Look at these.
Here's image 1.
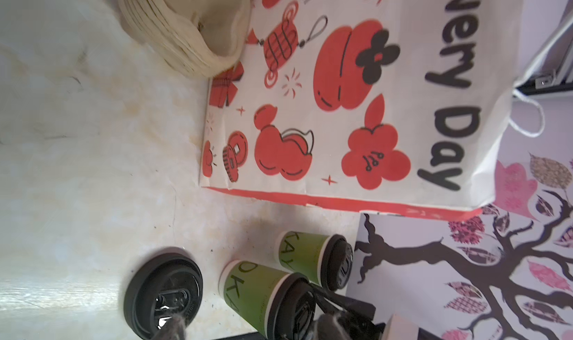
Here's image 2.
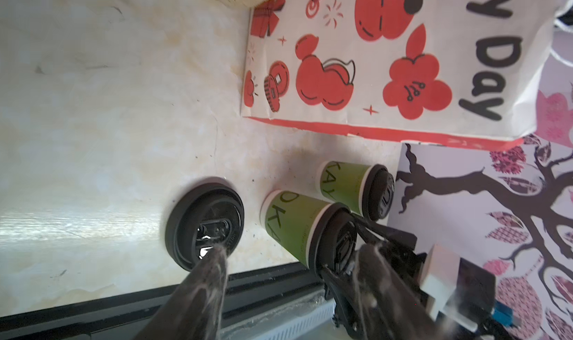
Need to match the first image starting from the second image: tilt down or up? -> Up
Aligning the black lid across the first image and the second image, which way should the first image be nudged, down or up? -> Up
